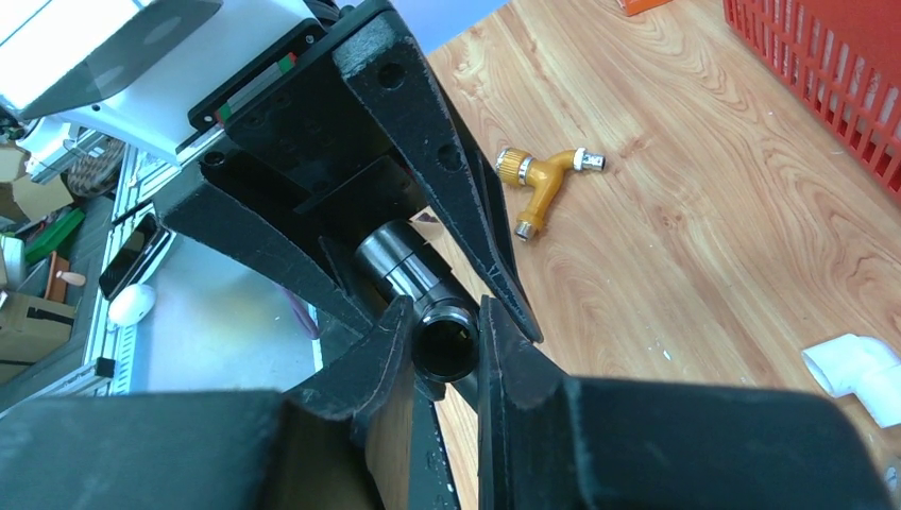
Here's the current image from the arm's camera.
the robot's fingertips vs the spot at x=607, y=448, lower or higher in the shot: higher
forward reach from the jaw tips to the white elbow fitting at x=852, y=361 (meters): 0.05
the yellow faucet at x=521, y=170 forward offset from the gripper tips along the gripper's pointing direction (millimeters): 286
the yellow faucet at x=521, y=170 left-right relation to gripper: right
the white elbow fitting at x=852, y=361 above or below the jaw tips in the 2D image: below
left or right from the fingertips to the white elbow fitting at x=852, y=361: right
